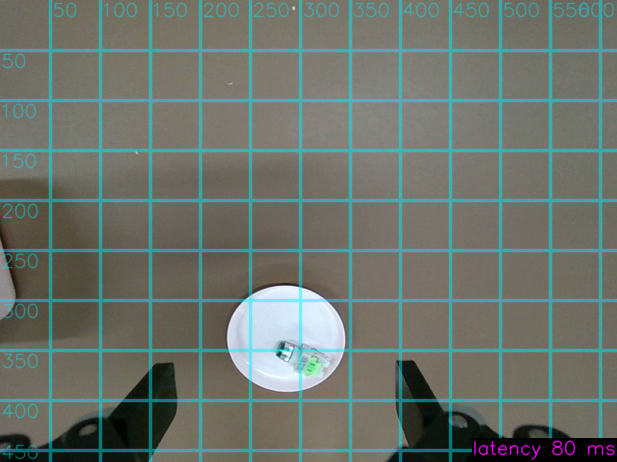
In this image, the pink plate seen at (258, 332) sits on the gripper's left.
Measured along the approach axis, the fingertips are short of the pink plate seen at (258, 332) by 41 cm.
